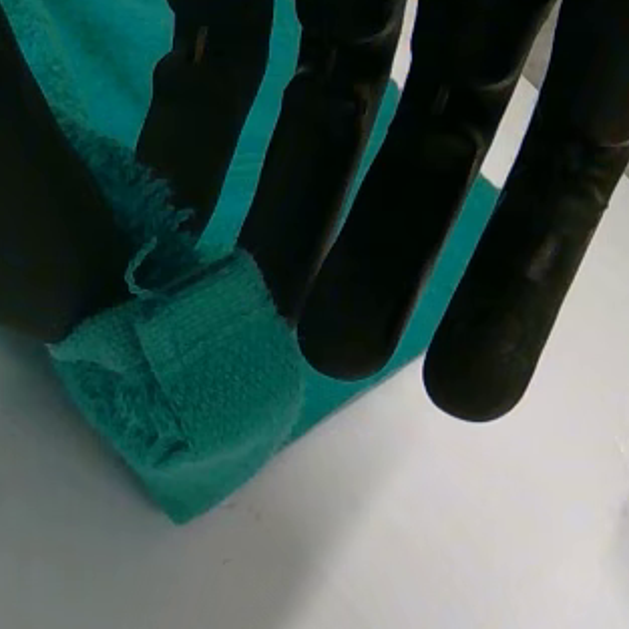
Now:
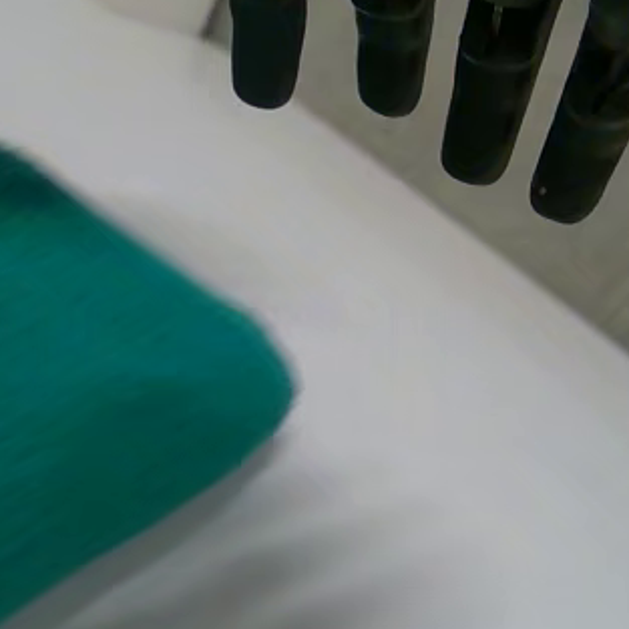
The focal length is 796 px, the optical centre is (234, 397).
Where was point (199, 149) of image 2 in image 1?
out of view
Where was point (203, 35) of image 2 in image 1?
out of view
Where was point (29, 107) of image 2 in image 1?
out of view
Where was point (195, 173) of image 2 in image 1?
out of view
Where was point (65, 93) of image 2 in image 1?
out of view
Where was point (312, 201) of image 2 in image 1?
out of view
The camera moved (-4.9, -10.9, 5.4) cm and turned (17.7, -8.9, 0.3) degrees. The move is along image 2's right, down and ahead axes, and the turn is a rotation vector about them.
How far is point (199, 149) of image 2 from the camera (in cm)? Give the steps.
In image 1: out of view, so can't triangulate
Depth: about 60.4 cm
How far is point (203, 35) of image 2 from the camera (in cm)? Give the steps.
In image 1: out of view, so can't triangulate
Depth: about 92.7 cm
